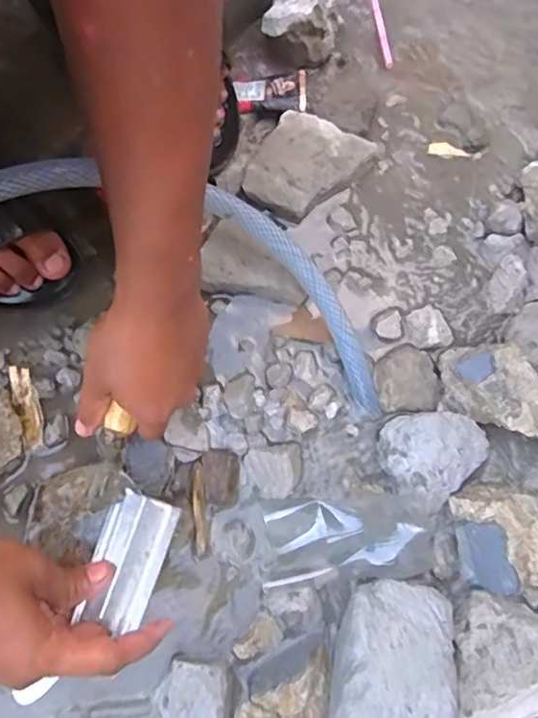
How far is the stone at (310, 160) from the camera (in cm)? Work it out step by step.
Edge pixels: (263, 140), (350, 184)
Physical size ≈ 9.0 cm
Size in the image = sqrt((350 - 263)^2 + (184 - 140)^2) = 97 px
Focal length ≈ 560 px
Depth = focal length * physical size / size in the image = 560 * 9.0 / 97 = 52.0 cm
